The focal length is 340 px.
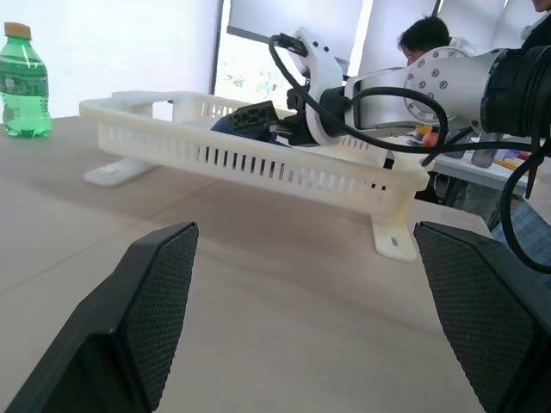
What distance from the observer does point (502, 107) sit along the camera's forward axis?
0.251m

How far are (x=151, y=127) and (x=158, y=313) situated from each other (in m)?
0.294

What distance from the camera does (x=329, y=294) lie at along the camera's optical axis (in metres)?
0.295

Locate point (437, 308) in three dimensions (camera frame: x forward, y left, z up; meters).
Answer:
(0.090, -0.043, -0.027)

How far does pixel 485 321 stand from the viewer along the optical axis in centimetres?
6.9

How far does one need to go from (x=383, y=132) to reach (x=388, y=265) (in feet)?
0.445

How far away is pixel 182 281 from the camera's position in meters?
0.089

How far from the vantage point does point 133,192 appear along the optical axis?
42.6 cm

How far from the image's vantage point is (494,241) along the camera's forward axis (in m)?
0.076

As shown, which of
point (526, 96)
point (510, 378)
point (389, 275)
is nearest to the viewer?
point (510, 378)

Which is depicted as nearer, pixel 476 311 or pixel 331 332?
pixel 476 311

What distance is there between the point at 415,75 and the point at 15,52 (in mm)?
564

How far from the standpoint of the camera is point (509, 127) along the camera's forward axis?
25.8cm

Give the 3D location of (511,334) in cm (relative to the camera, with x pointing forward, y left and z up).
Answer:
(6.2, -4.3, -2.3)

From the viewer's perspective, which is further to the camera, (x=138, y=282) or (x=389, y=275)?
(x=389, y=275)

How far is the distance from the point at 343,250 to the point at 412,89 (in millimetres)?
174

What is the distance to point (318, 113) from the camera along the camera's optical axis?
0.316 meters

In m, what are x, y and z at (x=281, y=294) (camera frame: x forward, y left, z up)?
(0.286, -0.005, -0.073)

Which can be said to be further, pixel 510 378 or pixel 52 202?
pixel 52 202

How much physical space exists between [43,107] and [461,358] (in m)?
0.664

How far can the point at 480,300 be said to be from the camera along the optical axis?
7.1 cm

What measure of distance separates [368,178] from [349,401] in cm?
17.4

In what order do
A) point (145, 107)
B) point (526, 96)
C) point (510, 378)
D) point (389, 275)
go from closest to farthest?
point (510, 378) < point (526, 96) < point (389, 275) < point (145, 107)
